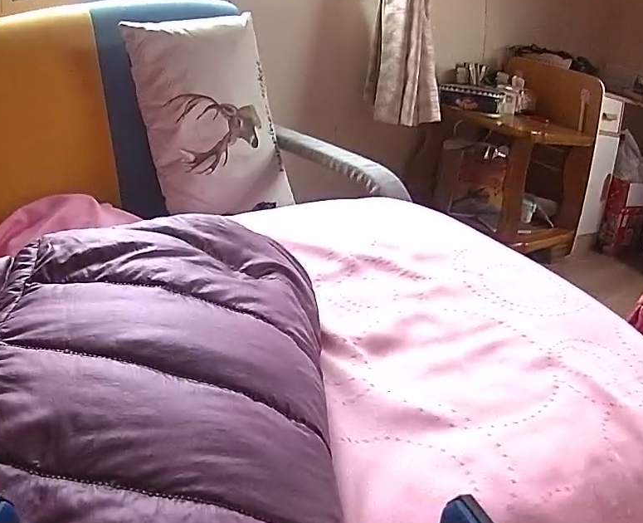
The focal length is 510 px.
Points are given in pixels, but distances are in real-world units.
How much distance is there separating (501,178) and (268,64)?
915 millimetres

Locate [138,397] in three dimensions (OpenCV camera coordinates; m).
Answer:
(-0.069, 0.051, 0.181)

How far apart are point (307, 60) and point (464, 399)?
58.18 inches

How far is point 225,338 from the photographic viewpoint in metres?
0.238

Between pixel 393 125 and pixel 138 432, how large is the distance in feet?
6.065

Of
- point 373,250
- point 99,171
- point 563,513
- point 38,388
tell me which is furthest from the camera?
point 99,171

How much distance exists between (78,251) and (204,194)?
821mm

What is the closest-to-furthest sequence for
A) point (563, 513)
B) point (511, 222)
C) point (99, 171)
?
point (563, 513) < point (99, 171) < point (511, 222)

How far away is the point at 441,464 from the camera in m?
0.294

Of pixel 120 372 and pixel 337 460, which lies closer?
pixel 120 372

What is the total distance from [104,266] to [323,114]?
1523 millimetres

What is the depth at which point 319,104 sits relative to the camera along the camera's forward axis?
168.0cm

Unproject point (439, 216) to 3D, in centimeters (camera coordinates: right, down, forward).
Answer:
(16.3, -6.6, 69.6)

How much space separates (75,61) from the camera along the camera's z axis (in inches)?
39.12

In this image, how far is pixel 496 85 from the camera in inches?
77.19

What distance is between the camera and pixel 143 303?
24.1cm

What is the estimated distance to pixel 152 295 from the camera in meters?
0.250

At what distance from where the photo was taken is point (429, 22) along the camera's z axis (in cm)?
157.9

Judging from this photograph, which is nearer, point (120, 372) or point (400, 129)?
point (120, 372)

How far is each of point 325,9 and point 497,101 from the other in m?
0.689

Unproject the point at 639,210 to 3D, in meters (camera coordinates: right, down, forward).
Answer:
(1.585, -0.329, 2.183)

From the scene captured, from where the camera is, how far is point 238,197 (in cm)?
111.7

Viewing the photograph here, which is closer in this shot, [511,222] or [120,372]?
[120,372]
